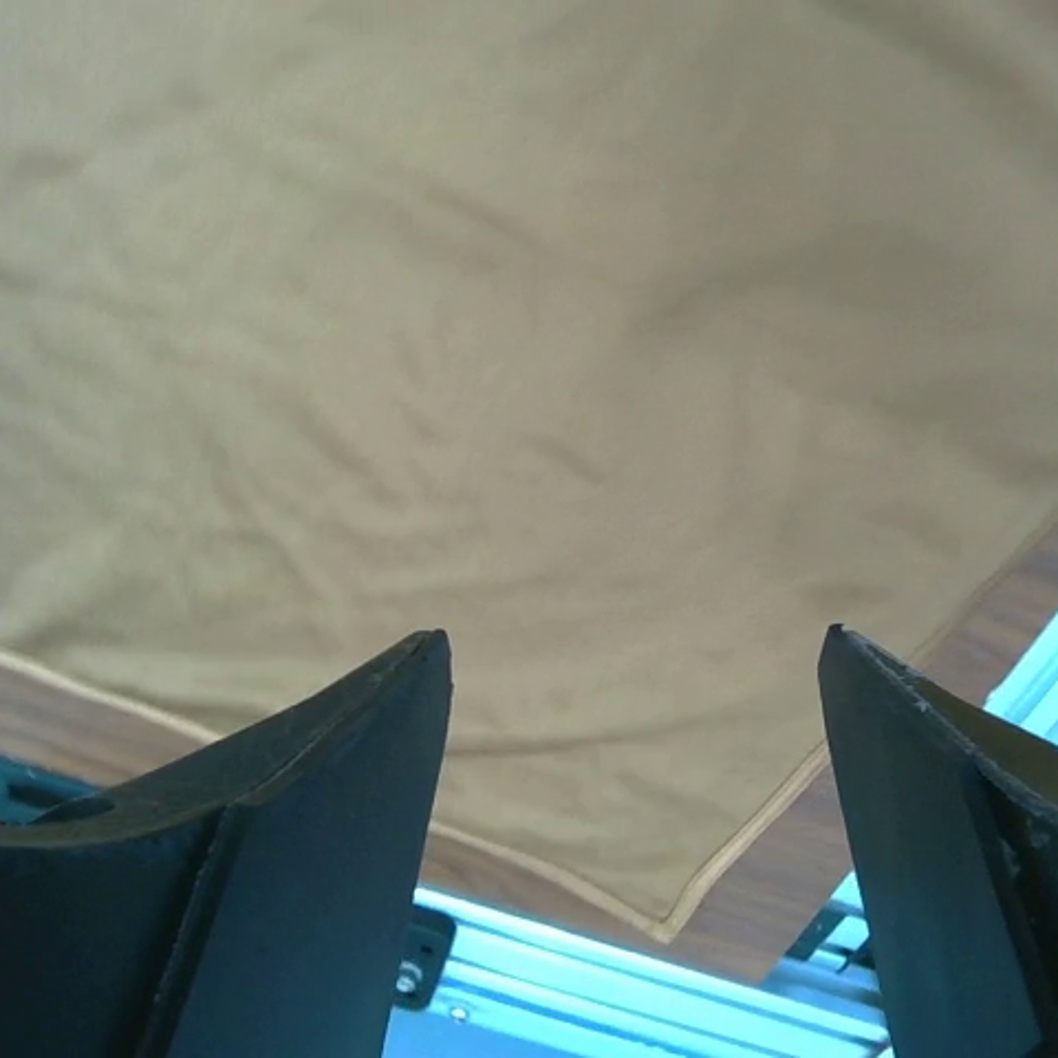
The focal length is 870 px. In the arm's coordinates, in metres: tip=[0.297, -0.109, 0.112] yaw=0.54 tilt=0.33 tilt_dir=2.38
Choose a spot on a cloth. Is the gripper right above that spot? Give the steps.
Cloth: pixel (631, 342)
Spot straight below the gripper: (672, 404)
Error right in the image ≈ -0.010 m
Error up in the image ≈ 0.018 m
Image right, in the arm's axes = (cos(yaw), sin(yaw)) = (cos(0.54), sin(0.54)) = (0.858, 0.514)
Image up, in the arm's axes = (-sin(yaw), cos(yaw)) = (-0.514, 0.858)
Move = error right × image right + error up × image up = -0.010 × (0.858, 0.514) + 0.018 × (-0.514, 0.858) = (-0.018, 0.010) m
Goal = tip + move = (0.297, -0.109) + (-0.018, 0.010) = (0.279, -0.099) m
Distance to move = √((-0.018)² + 0.010²) = 0.021 m
Lined up (within 0.02 m)? 0.021 ≥ 0.02, so no
